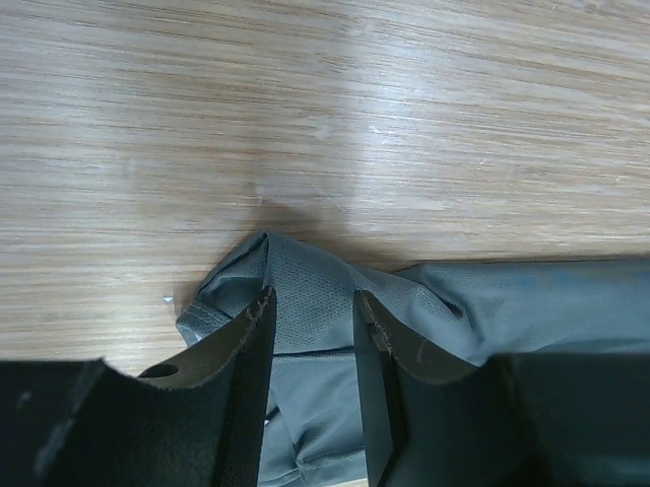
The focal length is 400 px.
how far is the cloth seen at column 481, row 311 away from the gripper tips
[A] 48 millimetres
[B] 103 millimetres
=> [B]
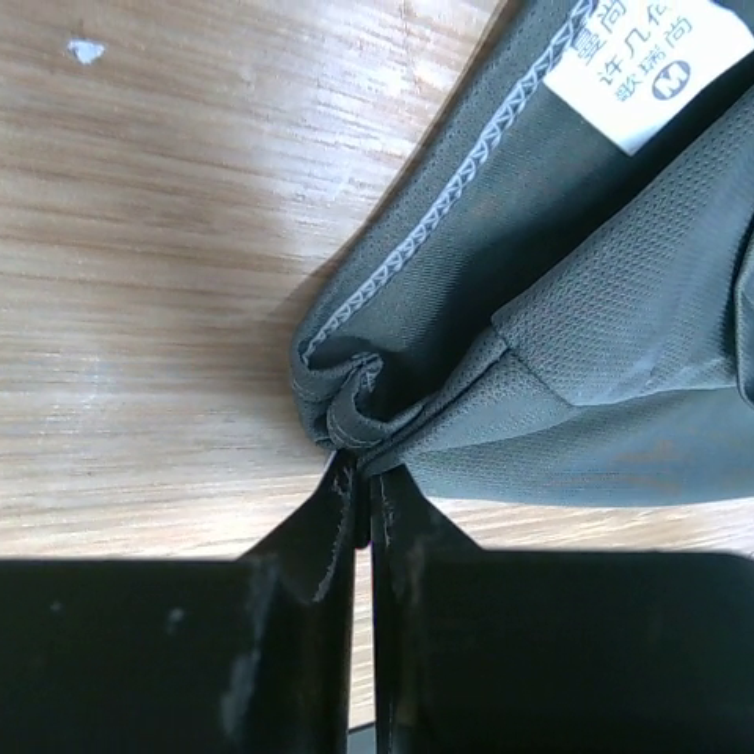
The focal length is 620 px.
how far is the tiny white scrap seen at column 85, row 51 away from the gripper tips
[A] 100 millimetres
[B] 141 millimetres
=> [A]
